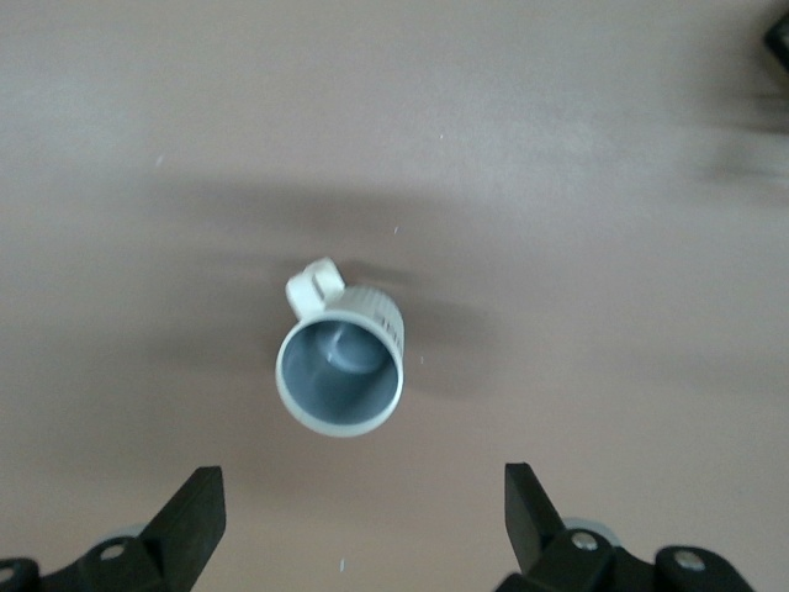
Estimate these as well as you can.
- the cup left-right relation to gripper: left
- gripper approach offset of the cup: 23.4 centimetres
